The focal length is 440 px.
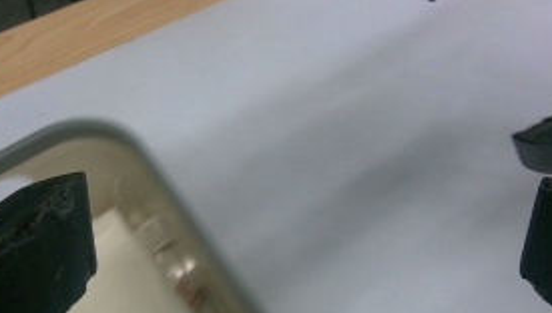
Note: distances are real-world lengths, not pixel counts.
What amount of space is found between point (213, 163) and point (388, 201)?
0.12 meters

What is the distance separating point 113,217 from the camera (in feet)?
0.85

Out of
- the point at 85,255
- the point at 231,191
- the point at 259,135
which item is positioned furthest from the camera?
the point at 259,135

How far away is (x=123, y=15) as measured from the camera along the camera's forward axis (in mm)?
416

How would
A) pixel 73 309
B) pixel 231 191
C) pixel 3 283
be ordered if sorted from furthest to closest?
pixel 231 191
pixel 73 309
pixel 3 283

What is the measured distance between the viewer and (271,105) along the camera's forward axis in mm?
341

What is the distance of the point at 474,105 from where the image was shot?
35.1 centimetres

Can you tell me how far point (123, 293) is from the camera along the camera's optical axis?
23.8cm

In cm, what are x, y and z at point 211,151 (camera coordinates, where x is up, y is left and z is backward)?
(0.3, 4.7, -31.4)

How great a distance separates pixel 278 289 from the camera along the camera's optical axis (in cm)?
26.2

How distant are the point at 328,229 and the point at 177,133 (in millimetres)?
131

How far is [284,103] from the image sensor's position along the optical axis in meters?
0.34

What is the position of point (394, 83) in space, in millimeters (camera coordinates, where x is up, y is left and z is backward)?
(60, -97, -360)

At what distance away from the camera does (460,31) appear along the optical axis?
1.287ft

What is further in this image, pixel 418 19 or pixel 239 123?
pixel 418 19

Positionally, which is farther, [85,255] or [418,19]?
[418,19]

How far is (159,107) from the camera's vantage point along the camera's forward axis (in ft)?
1.10

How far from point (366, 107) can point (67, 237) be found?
0.959ft

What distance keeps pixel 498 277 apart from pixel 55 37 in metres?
0.41

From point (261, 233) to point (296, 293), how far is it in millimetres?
45

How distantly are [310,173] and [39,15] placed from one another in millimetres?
1274

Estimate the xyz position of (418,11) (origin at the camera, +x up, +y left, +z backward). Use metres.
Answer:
(0.134, -0.131, -0.409)
